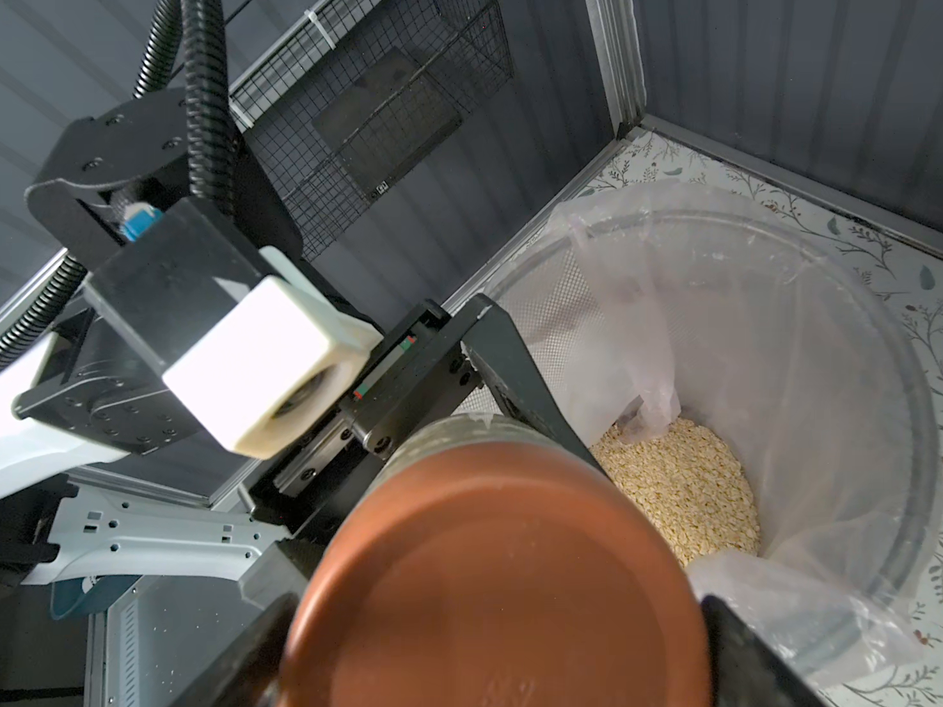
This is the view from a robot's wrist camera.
**Give me the range from the camera to the lid @ 500,635. Measure in inches.**
2.9

